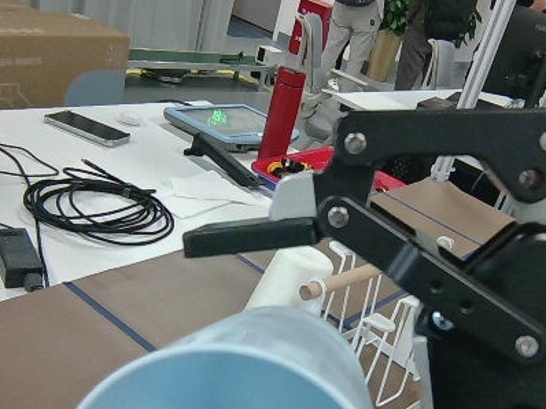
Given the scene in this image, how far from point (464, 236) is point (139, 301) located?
667mm

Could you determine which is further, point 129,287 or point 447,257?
point 129,287

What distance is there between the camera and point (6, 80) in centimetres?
290.1

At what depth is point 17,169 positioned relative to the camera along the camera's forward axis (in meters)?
1.154

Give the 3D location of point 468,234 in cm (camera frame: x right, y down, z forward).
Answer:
(37.6, 5.6, 119.6)

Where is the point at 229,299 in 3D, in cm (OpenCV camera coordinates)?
(-5.4, 12.0, 80.4)

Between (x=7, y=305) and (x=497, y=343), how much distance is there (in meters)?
0.645

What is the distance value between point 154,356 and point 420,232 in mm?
80

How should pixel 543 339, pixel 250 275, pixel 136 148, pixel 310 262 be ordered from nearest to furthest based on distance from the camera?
pixel 543 339 < pixel 310 262 < pixel 250 275 < pixel 136 148

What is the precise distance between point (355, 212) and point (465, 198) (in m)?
1.278

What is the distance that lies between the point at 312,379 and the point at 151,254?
89.6cm

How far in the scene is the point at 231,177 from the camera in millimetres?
1348

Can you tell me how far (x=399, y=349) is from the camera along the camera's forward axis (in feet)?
2.469

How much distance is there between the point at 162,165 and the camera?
132.6cm

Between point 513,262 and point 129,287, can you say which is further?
point 129,287

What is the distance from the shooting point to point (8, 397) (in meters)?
0.583

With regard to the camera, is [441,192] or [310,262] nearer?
[310,262]

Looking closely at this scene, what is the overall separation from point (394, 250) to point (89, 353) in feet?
1.844

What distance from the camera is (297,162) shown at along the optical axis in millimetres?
1431

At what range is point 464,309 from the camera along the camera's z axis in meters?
0.155

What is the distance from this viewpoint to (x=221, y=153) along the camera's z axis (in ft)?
4.528

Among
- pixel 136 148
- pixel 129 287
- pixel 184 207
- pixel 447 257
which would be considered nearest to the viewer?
pixel 447 257

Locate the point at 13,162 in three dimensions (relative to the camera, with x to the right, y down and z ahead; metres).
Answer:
(-0.453, -0.071, 1.178)
